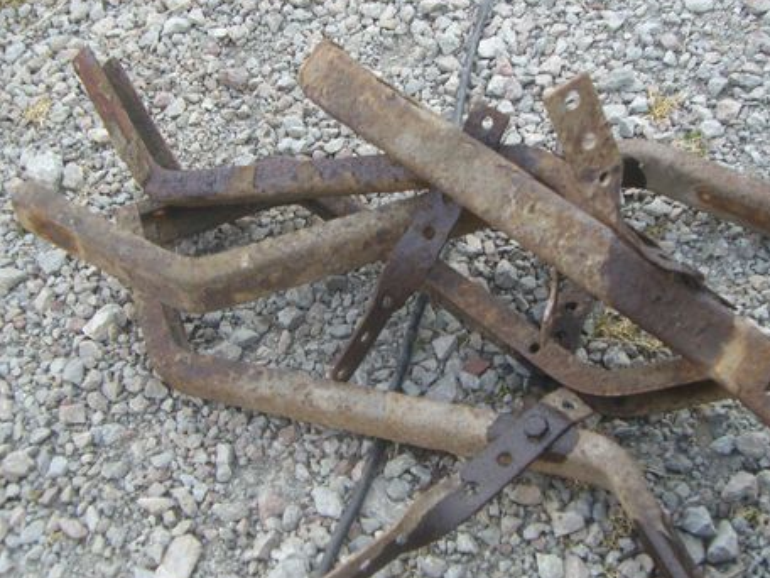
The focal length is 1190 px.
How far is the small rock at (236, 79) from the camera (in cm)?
149.7
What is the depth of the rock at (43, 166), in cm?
142.4
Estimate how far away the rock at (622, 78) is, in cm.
149.4
